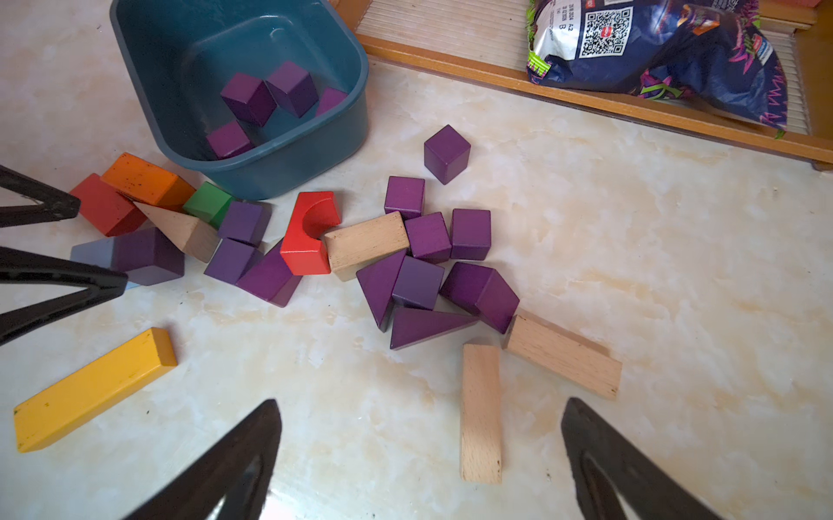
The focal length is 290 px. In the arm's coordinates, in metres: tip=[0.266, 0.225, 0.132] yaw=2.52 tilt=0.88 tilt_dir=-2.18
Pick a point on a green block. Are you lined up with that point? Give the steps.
Green block: pixel (208, 202)
Spot straight below the gripper: (422, 402)
Error right in the picture: about -0.182 m
Error up in the picture: about 0.142 m
Picture right, in the arm's axes = (cos(yaw), sin(yaw)) = (cos(2.52), sin(2.52)) = (-0.813, 0.582)
Picture up, in the arm's axes = (-sin(yaw), cos(yaw)) = (-0.582, -0.813)
Move = error right * picture right + error up * picture up = -0.182 * (-0.813, 0.582) + 0.142 * (-0.582, -0.813) = (0.065, -0.221) m
Target = tip + move = (0.266, 0.225) + (0.065, -0.221) = (0.331, 0.004) m
Distance to move = sqrt(0.065^2 + (-0.221)^2) = 0.230 m
Lined up (within 0.02 m)? 0.230 >= 0.02, so no
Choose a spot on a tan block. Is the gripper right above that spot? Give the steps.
Tan block: pixel (368, 242)
Spot straight below the gripper: (422, 402)
Error right in the picture: about -0.040 m
Error up in the picture: about 0.101 m
Picture right, in the arm's axes = (cos(yaw), sin(yaw)) = (cos(2.52), sin(2.52)) = (-0.813, 0.582)
Picture up, in the arm's axes = (-sin(yaw), cos(yaw)) = (-0.582, -0.813)
Move = error right * picture right + error up * picture up = -0.040 * (-0.813, 0.582) + 0.101 * (-0.582, -0.813) = (-0.026, -0.105) m
Target = tip + move = (0.266, 0.225) + (-0.026, -0.105) = (0.240, 0.120) m
Distance to move = sqrt((-0.026)^2 + (-0.105)^2) = 0.108 m
Lined up (within 0.02 m)? 0.108 >= 0.02, so no
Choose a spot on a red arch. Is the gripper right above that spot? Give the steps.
Red arch: pixel (311, 251)
Spot straight below the gripper: (422, 402)
Error right in the picture: about -0.076 m
Error up in the picture: about 0.088 m
Picture right, in the arm's axes = (cos(yaw), sin(yaw)) = (cos(2.52), sin(2.52)) = (-0.813, 0.582)
Picture up, in the arm's axes = (-sin(yaw), cos(yaw)) = (-0.582, -0.813)
Move = error right * picture right + error up * picture up = -0.076 * (-0.813, 0.582) + 0.088 * (-0.582, -0.813) = (0.011, -0.116) m
Target = tip + move = (0.266, 0.225) + (0.011, -0.116) = (0.277, 0.109) m
Distance to move = sqrt(0.011^2 + (-0.116)^2) = 0.117 m
Lined up (within 0.02 m)? 0.117 >= 0.02, so no
